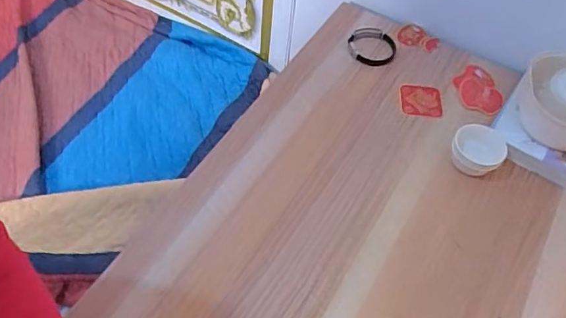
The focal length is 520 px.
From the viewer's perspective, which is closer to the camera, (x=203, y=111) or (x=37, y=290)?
(x=37, y=290)

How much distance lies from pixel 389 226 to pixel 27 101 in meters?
0.838

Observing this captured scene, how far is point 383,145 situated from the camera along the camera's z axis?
2.205 feet

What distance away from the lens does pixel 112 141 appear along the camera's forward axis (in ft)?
3.247

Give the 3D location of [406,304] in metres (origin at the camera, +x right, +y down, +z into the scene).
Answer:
(0.127, 0.149, 0.543)

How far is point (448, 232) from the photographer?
0.601m

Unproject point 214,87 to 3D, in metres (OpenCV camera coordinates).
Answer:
(-0.144, -0.149, 1.071)

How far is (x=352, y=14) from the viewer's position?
2.737ft

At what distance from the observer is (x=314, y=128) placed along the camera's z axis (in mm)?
672

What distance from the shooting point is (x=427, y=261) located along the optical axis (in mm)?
574

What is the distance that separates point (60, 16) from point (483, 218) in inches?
40.20

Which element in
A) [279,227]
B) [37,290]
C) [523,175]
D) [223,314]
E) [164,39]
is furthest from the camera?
[164,39]

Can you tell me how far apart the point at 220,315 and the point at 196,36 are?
30.01 inches

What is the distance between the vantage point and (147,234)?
57.3 centimetres

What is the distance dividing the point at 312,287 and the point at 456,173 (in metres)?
0.239

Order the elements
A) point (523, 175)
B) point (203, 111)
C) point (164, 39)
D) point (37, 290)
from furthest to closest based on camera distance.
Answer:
point (164, 39) → point (203, 111) → point (523, 175) → point (37, 290)

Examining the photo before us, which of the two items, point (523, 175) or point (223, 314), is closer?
point (223, 314)

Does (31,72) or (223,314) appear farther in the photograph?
(31,72)

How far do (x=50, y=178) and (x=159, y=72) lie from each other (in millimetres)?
319

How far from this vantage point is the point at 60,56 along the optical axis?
44.58 inches

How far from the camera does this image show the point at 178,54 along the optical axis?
1.128 metres

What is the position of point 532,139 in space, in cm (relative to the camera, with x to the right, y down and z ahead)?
(31.4, -2.5, 66.4)

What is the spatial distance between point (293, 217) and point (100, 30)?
0.813m
